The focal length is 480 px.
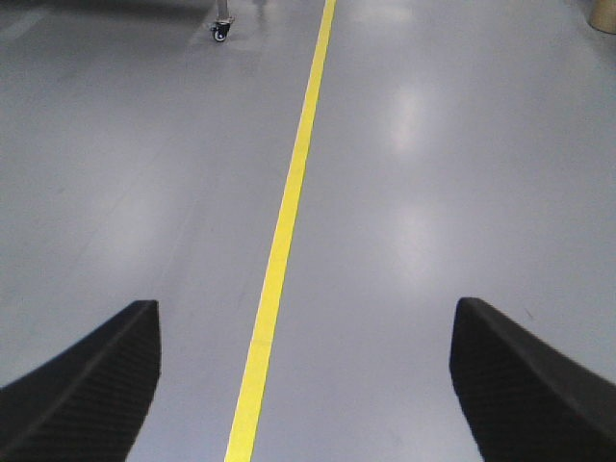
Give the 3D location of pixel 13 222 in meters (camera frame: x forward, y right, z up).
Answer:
(1.498, -0.917, -0.022)

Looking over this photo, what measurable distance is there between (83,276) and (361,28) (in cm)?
187.8

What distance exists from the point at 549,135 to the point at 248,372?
1485 mm

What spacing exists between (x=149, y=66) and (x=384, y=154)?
1.186 metres

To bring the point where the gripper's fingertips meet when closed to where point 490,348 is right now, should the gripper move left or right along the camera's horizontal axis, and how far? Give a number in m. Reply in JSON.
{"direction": "right", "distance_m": 0.038}

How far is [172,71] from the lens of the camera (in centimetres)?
216.6

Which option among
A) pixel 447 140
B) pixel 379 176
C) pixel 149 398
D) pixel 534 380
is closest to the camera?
pixel 534 380

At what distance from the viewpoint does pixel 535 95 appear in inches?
82.17

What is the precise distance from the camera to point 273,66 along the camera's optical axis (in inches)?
87.29

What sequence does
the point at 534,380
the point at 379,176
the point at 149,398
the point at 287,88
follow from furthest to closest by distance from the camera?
the point at 287,88
the point at 379,176
the point at 149,398
the point at 534,380

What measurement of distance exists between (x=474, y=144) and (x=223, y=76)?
3.678 feet

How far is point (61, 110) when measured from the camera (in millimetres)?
1933

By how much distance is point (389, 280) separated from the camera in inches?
53.93

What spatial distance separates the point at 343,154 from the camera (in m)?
1.771

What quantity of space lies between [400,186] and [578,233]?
57.3cm

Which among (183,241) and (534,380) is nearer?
(534,380)

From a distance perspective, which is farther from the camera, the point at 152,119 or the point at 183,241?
the point at 152,119

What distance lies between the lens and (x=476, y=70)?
2229 mm

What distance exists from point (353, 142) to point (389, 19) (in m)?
1.140

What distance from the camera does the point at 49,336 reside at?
122.4cm

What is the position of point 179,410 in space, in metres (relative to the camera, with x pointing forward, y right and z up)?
(1.099, -0.294, -0.448)

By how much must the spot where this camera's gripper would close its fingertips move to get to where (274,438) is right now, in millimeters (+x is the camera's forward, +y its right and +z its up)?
(939, -73, -463)

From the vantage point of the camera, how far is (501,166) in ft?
5.705

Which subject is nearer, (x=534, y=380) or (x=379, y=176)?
(x=534, y=380)

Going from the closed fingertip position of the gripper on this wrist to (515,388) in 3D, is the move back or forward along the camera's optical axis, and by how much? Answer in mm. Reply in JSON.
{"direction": "back", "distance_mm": 29}

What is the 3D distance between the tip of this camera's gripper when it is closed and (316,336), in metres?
1.155

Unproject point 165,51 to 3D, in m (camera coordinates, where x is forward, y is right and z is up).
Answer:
(2.302, -0.686, 0.792)
